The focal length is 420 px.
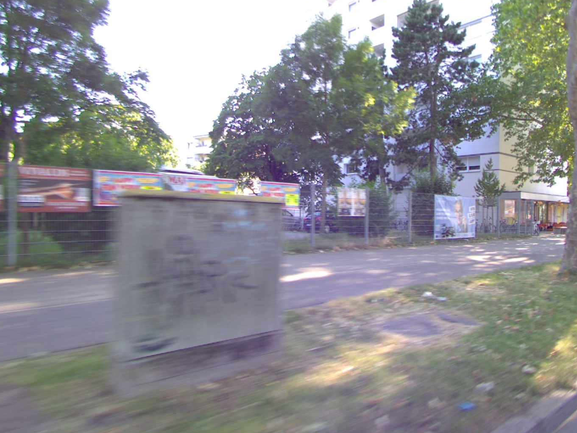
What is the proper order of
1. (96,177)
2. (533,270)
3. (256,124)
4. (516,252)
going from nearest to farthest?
(96,177) < (533,270) < (516,252) < (256,124)

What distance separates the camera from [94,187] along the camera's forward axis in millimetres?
8751

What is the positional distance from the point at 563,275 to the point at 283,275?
205 inches

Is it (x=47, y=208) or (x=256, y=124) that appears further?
(x=256, y=124)

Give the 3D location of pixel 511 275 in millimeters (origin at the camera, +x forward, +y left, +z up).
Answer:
(8251, -4423, -1125)

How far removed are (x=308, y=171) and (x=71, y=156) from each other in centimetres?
2763

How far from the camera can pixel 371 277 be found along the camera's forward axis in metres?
7.75

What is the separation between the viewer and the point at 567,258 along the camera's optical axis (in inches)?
314

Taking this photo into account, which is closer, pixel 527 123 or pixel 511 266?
pixel 511 266

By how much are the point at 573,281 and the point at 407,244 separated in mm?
7561

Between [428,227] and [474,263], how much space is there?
9708 mm

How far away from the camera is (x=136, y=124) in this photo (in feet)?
88.7

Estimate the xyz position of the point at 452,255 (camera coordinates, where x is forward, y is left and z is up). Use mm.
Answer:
(11812, -4630, -1068)

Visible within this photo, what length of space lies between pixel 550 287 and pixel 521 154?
1025 inches

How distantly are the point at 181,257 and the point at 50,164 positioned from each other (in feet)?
26.5

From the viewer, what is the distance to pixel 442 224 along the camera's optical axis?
55.2 ft

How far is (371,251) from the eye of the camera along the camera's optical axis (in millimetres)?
12267

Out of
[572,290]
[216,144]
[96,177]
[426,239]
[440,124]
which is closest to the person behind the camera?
[572,290]

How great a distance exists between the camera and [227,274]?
302 inches

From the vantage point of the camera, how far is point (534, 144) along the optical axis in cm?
2771

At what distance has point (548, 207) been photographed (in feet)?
133

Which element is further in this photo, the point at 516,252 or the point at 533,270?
the point at 516,252

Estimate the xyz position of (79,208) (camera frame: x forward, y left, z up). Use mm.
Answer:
(8446, 4138, 145)
